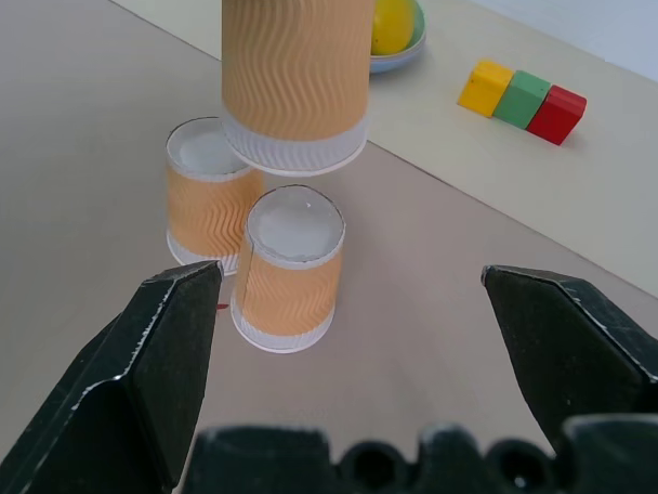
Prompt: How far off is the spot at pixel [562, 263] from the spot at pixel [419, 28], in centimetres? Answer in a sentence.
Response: In the real scene, the spot at pixel [419, 28] and the spot at pixel [562, 263] are separated by 31.0 centimetres, point to point.

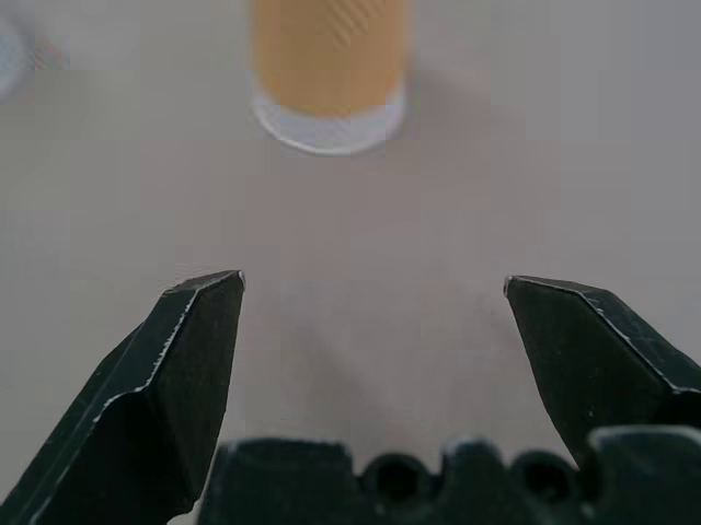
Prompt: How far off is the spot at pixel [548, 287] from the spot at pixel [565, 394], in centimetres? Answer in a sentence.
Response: In the real scene, the spot at pixel [565, 394] and the spot at pixel [548, 287] are separated by 2.0 centimetres, point to point.

